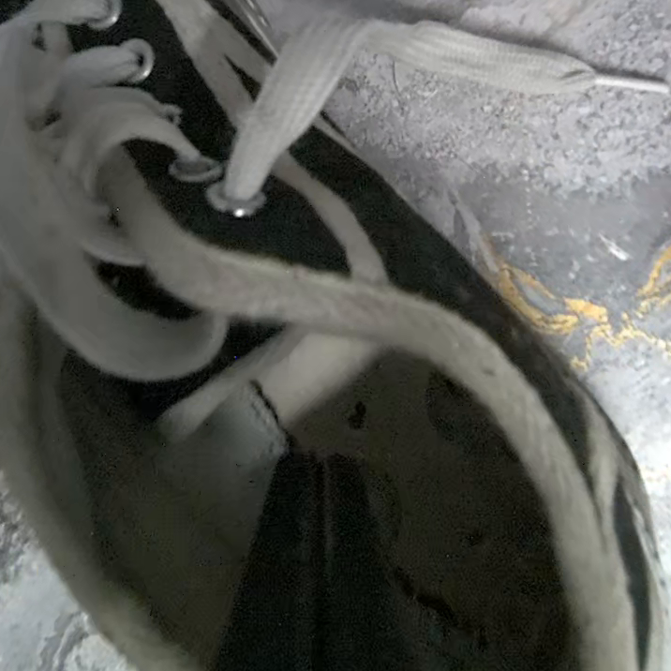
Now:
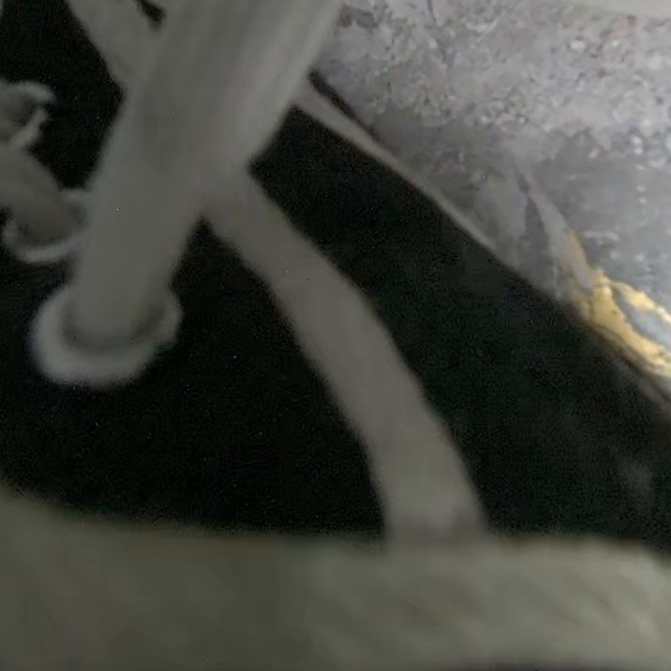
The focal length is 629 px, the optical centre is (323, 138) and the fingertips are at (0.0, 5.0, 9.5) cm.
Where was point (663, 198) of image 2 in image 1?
[542, 210]
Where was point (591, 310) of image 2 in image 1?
[496, 287]
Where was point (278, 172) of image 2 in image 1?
[304, 154]
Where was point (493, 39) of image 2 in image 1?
[434, 102]
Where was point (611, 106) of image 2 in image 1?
[509, 148]
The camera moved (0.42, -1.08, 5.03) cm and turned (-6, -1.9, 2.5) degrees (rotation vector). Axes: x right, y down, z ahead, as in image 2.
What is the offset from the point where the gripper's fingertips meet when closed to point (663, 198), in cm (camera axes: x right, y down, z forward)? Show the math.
Match in image 1: (542, 210)
Lens distortion: small
With the camera's turn undone = (542, 210) rotated by (6, 1.9, -2.5) degrees = (566, 134)
Disparity in x = 566 - 663 = -97 px
Pixels from centre = 566 - 323 = 243 px
Depth = (focal length * move right - pixels from centre * move ahead) / disparity = (629 * 0.42 - 243 * 5.03) / (-97) = (264.18 - 1222.29) / (-97) = -958.11 / (-97) = 9.9 cm
Right of the camera = (x - centre x) * depth / focal length = (663 - 323) * 9.9 / 629 = 5.4 cm
Down from the camera = (y - centre y) * depth / focal length = (198 - 138) * 9.9 / 629 = 0.9 cm
Offset = (right, down, depth) - fingertips = (5.4, 0.9, 9.9) - (0.0, 5.0, 9.5) = (5.4, -4.1, 0.4) cm
Is that point where the fingertips would close? no
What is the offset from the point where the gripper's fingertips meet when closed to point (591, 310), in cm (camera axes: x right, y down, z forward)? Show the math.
Match in image 1: (496, 287)
Lens distortion: small
With the camera's turn undone = (496, 287) rotated by (6, 1.9, -2.5) degrees = (520, 212)
Disparity in y = 212 - 310 = -98 px
Pixels from centre = 212 - 138 = 74 px
Depth = (focal length * move down - pixels from centre * move ahead) / disparity = (629 * (-1.08) - 74 * 5.03) / (-98) = (-679.32 - 372.22) / (-98) = -1051.54 / (-98) = 10.7 cm
Right of the camera = (x - centre x) * depth / focal length = (591 - 323) * 10.7 / 629 = 4.6 cm
Down from the camera = (y - centre y) * depth / focal length = (310 - 138) * 10.7 / 629 = 2.9 cm
Offset = (right, down, depth) - fingertips = (4.6, 2.9, 10.7) - (0.0, 5.0, 9.5) = (4.6, -2.1, 1.2) cm
Is that point where the fingertips would close? no
